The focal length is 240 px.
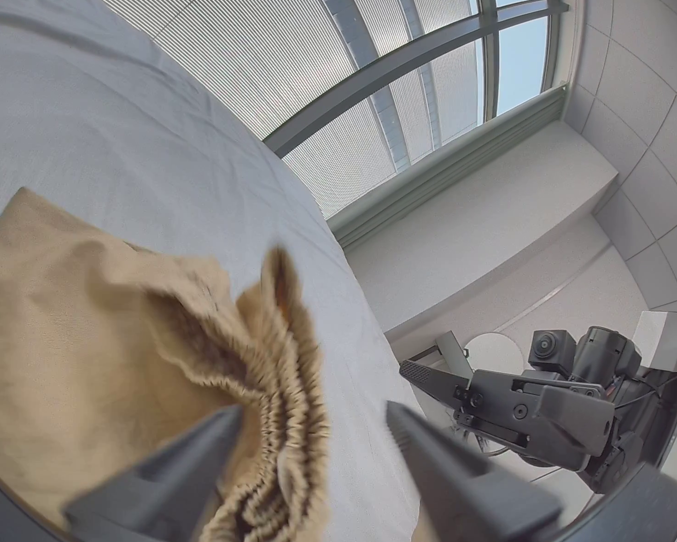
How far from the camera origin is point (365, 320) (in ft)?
2.663

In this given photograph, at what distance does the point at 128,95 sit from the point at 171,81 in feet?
0.926

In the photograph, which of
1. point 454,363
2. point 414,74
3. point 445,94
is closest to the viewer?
point 414,74

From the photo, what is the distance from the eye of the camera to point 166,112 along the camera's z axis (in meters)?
0.325

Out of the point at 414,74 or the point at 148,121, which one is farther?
the point at 414,74

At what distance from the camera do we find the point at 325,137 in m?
1.270

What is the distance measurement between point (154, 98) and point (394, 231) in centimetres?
189.2

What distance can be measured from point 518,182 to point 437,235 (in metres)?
0.904

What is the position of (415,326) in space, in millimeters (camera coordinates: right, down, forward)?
(728, 510, 2169)

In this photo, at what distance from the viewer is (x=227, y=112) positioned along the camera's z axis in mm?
763

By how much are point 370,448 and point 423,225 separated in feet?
6.127

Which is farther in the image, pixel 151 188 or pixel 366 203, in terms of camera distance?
pixel 366 203

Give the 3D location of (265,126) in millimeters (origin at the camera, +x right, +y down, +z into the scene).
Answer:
(-374, -781, 1130)

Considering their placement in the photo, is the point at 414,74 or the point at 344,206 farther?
the point at 344,206

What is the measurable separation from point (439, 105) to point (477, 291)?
1577mm

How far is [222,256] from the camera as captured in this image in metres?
0.275

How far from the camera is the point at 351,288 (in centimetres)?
90.8

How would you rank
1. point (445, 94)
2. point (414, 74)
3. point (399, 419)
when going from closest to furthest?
1. point (399, 419)
2. point (414, 74)
3. point (445, 94)

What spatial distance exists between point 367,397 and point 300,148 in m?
1.280

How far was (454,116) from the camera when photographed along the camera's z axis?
5.049 feet

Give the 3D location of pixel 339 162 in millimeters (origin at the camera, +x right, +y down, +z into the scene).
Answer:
(15, -690, 1454)

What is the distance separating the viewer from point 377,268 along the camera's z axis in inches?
77.89

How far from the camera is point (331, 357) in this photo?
0.385 meters
